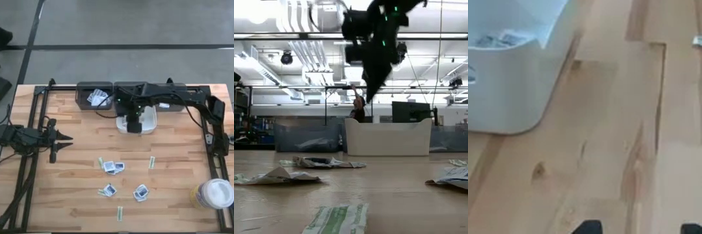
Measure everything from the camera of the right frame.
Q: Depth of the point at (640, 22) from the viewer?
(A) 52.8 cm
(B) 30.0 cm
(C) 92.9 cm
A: A
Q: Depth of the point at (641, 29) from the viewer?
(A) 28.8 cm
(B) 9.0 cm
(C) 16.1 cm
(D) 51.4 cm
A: D
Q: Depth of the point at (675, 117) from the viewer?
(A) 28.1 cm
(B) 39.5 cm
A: B
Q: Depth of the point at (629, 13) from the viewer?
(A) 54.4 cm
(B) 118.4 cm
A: A
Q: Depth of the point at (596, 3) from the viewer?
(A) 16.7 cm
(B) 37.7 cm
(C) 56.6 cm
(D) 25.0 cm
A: C
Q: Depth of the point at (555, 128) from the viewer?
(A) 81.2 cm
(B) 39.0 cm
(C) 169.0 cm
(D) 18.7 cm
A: B
